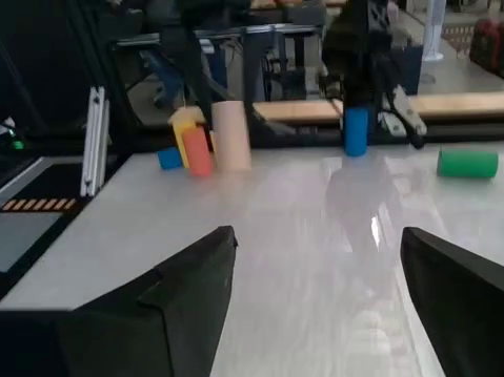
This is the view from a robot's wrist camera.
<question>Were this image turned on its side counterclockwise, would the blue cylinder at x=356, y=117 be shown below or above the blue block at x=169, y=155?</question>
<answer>above</answer>
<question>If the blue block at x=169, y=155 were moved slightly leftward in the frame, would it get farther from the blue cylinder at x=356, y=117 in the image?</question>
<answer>yes</answer>
